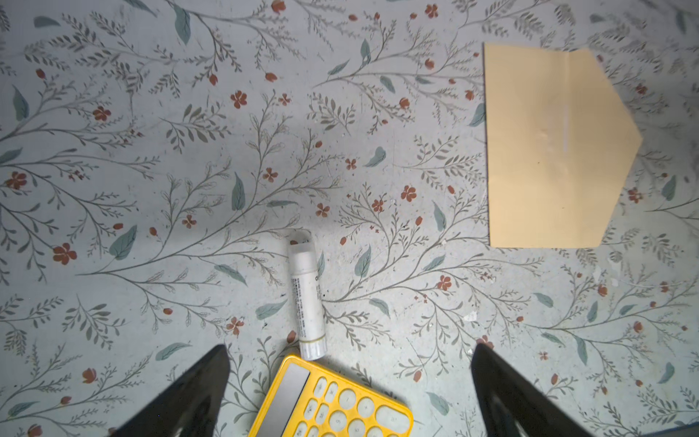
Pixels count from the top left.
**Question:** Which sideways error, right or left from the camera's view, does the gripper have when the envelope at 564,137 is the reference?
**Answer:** Left

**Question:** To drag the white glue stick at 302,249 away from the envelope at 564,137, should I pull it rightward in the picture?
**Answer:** No

